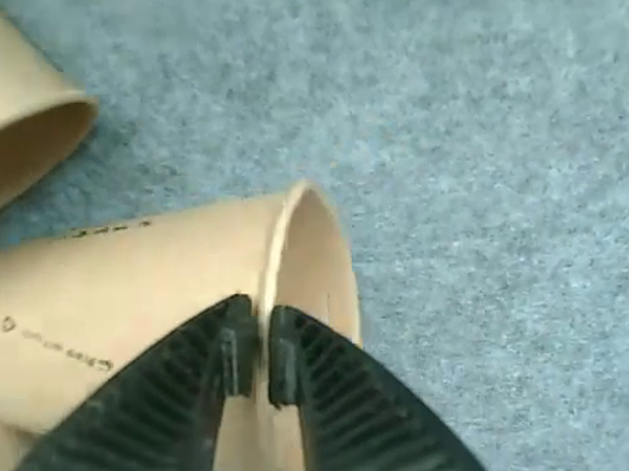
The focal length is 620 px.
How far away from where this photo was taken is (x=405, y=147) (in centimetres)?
18.3

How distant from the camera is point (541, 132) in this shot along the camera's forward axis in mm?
183

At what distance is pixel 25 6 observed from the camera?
16.3 cm

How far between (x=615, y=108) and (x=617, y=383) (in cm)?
9.4

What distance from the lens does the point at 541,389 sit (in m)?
0.215

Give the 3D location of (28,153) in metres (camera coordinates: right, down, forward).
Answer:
(-0.080, -0.023, 0.173)

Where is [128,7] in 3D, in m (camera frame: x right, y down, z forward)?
(-0.050, -0.061, 0.165)

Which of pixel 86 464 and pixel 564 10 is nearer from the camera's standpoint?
pixel 86 464

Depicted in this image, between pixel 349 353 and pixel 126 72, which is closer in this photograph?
pixel 349 353

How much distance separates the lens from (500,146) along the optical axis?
0.184 metres

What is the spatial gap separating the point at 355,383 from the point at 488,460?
5.64 inches

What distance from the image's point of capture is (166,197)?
18.5 centimetres

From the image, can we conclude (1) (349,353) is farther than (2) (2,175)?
No

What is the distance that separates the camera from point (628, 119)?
183mm

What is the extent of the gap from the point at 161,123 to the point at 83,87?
23 millimetres

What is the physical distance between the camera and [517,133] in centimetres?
18.3

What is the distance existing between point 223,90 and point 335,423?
108 mm

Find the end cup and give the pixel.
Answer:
(121,290)
